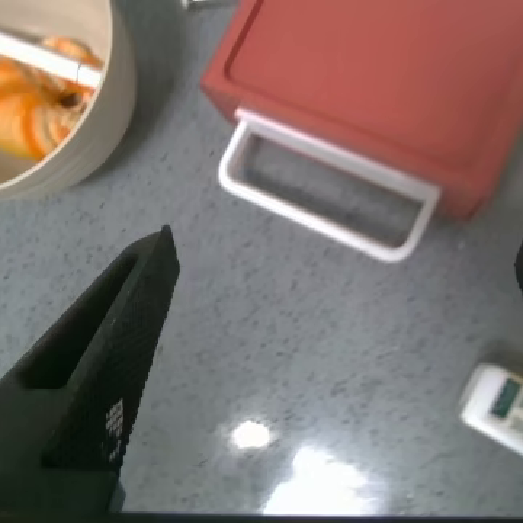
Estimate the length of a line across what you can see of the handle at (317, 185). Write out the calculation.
Physical span: about 14.9 cm
Edge pixels: (226, 149), (424, 229)
Apparent span = sqrt((424 - 226)^2 + (229 - 149)^2) = 214 px
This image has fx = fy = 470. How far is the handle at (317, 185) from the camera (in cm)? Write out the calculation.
Depth = focal length * physical span / apparent span = 470 * 14.9 / 214 = 32.7 cm
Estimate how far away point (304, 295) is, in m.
0.358
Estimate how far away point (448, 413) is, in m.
0.330
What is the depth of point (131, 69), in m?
0.339
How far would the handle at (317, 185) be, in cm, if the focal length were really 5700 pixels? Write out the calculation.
Depth = focal length * physical span / apparent span = 5700 * 14.9 / 214 = 396.9 cm
